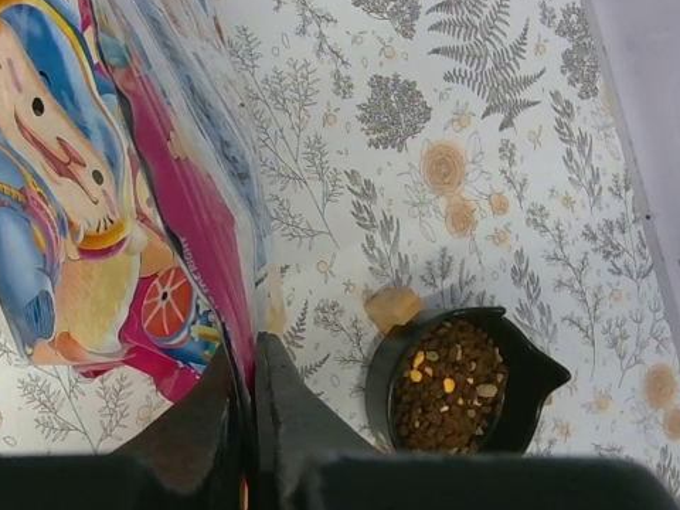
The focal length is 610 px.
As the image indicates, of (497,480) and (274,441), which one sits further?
(274,441)

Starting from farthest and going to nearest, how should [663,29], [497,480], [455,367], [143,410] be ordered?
[663,29]
[455,367]
[143,410]
[497,480]

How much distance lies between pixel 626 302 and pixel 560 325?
0.076 meters

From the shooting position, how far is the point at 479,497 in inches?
1.31

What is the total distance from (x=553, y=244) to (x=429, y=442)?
0.674ft

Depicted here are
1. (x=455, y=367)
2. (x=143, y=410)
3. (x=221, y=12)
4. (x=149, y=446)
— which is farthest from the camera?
(x=455, y=367)

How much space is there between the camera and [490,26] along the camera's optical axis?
0.516 meters

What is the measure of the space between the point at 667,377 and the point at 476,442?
0.763 ft

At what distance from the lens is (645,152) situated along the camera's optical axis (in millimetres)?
582

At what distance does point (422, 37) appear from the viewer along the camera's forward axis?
48.8 centimetres

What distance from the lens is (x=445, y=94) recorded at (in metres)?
0.496

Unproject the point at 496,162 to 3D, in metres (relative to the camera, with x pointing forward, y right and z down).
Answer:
(0.516, 0.123, -0.074)

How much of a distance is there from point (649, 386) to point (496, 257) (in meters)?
0.202

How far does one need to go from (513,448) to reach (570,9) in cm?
36.6

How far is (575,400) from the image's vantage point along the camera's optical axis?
54.8 cm

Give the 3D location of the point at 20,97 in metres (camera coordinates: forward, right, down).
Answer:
(0.175, -0.097, -0.048)

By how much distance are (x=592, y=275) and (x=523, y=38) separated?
20.8 centimetres

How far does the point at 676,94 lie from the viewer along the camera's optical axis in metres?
0.549

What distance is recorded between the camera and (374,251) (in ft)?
1.532

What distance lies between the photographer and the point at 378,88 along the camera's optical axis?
1.544 ft

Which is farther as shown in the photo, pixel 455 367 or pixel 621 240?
pixel 621 240

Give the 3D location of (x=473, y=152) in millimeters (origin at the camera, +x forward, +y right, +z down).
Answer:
(507, 104, -81)

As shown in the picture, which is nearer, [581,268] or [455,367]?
[455,367]
